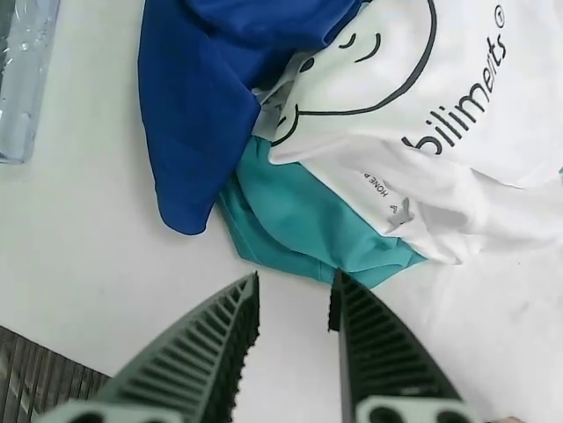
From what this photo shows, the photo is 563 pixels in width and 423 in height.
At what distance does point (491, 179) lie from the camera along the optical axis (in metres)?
0.206

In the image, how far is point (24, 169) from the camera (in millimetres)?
355

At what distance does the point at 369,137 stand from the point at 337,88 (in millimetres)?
29

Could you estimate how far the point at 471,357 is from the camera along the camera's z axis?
10.30 inches

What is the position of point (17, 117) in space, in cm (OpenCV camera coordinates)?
(-22.3, -7.9, 33.5)

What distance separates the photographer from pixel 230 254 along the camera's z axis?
1.000 ft

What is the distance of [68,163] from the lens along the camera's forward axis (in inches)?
13.47

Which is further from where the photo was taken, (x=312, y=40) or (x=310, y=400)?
(x=310, y=400)

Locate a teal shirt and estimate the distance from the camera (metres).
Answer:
(308, 229), 0.257 metres

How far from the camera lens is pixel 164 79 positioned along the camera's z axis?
254mm

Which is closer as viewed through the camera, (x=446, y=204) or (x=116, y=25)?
(x=446, y=204)

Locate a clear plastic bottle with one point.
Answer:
[22,79]

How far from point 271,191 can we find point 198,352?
0.176 m

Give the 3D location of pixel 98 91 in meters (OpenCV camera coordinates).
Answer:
(-0.153, -0.100, 0.331)

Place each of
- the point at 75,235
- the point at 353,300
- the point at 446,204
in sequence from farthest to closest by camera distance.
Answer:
the point at 75,235, the point at 446,204, the point at 353,300

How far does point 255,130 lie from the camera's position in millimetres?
248

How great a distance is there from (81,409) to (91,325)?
0.992 ft

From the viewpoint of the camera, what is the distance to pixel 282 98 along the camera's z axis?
0.242 m

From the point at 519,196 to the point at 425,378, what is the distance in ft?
0.571

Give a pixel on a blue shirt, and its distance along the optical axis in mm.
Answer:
(203, 98), 242 mm
